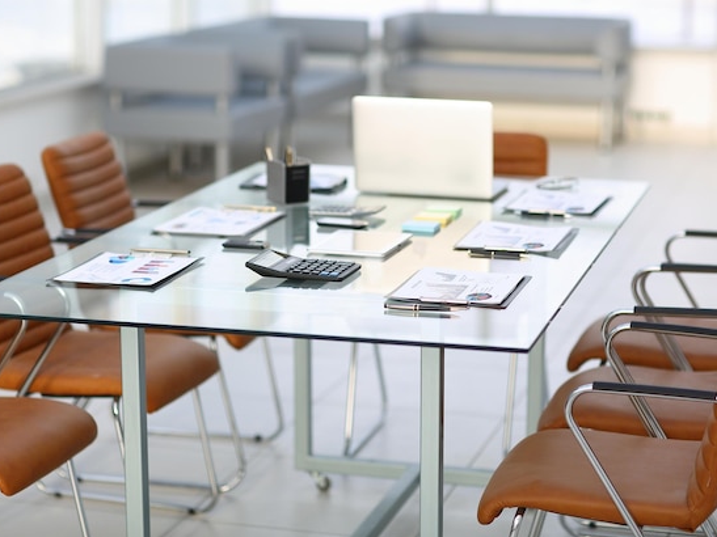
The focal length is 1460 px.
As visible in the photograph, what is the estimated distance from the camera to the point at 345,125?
456 inches

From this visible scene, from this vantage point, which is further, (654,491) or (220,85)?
(220,85)

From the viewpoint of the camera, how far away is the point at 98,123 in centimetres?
920

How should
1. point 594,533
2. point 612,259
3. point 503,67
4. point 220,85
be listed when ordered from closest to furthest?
point 594,533 → point 612,259 → point 220,85 → point 503,67

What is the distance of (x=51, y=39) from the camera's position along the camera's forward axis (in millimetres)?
8821

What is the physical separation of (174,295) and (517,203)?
1.38 m

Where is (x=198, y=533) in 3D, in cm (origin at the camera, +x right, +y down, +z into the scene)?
(-43, 72, 397)

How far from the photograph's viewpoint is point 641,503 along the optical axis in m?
2.88

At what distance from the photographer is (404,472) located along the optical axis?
419cm

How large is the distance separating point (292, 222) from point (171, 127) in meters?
4.64

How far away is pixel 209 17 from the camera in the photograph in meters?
11.1

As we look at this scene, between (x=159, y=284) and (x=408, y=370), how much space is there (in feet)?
7.23

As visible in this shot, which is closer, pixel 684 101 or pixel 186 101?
pixel 186 101

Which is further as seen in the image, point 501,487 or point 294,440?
point 294,440

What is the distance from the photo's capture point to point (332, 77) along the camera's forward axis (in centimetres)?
1029

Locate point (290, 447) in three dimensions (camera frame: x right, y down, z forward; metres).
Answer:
(-0.22, 0.57, 4.65)

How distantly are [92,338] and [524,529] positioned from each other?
1.33 meters

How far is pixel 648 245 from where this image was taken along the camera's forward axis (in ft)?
24.4

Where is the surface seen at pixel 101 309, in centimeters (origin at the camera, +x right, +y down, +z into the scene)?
(-56, 9, 319)

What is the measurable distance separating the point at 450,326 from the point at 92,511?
5.04 ft

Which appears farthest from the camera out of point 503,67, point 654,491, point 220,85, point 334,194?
point 503,67

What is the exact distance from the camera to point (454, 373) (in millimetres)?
5419

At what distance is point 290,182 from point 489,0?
755 cm
